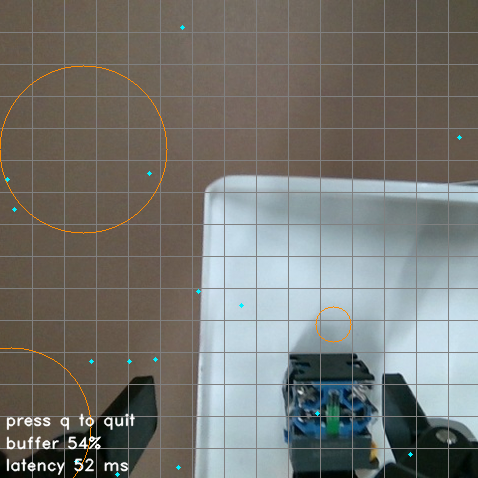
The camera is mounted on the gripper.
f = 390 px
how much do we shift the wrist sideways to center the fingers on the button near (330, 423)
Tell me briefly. 2.5 cm right or so.
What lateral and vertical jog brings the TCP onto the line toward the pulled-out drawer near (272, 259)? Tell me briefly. 0.2 cm right and 5.1 cm up, then it's aligned.
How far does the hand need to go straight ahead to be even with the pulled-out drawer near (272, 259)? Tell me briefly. About 0.8 cm, forward only.
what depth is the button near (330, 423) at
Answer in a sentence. I'd say 15.4 cm.
